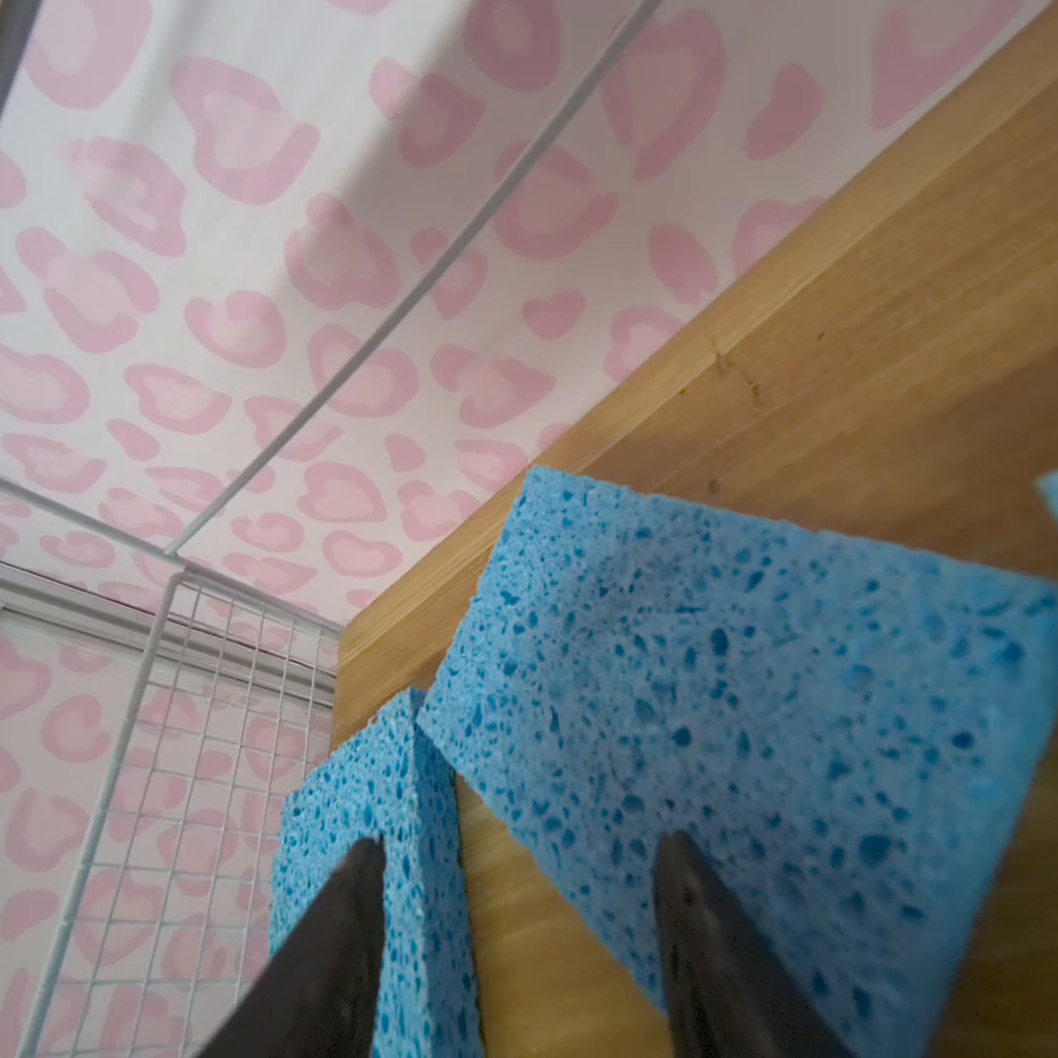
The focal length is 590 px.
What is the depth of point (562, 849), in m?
0.117
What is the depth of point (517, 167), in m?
0.301
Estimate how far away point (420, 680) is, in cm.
20.7
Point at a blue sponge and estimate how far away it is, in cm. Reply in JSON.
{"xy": [771, 689], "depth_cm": 9.8}
